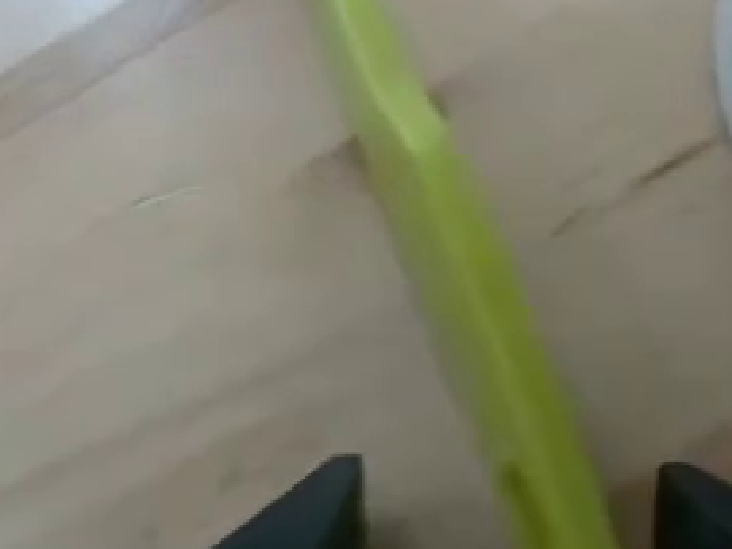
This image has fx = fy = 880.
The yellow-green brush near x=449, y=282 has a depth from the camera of 4.0 in.
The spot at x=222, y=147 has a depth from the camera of 4.8 in.
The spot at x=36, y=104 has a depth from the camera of 5.1 in.
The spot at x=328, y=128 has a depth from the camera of 4.8 in.
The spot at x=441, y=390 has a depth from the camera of 4.1 in.
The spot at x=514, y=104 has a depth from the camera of 4.7 in.
